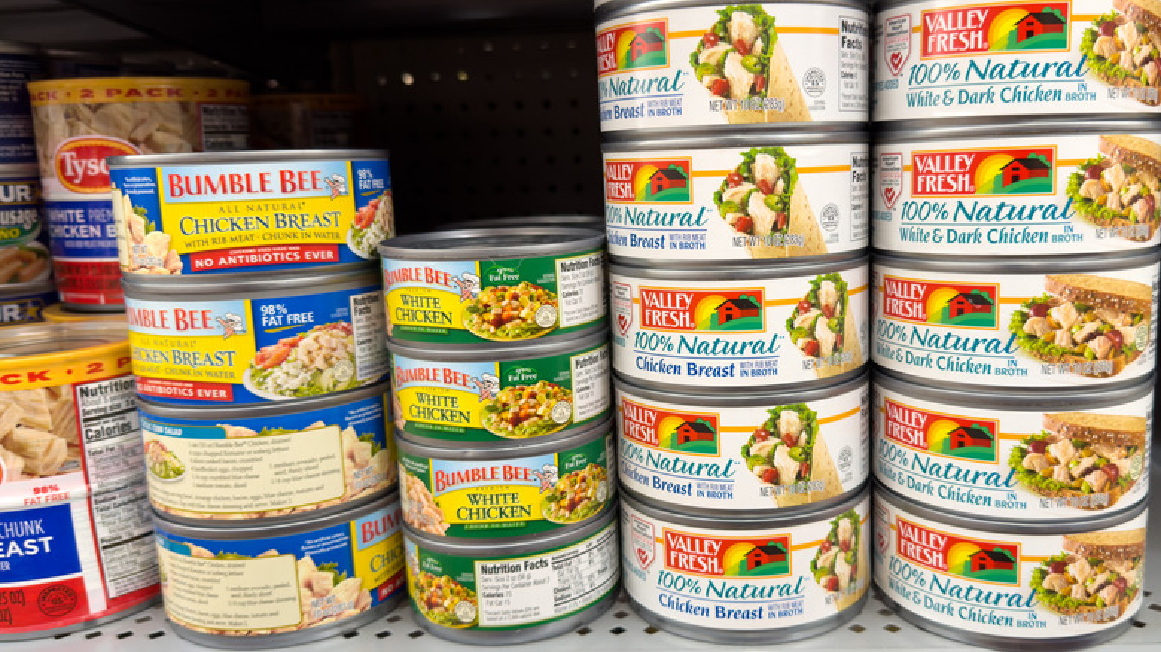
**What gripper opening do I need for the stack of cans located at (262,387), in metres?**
0.088 metres

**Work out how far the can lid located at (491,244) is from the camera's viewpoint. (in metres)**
0.496 metres

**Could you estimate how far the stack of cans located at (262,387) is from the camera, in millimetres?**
472 millimetres

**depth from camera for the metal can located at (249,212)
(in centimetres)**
46.3 centimetres

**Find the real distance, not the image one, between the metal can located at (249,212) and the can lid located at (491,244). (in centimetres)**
9.0 centimetres

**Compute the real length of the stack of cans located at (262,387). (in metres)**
0.177 metres

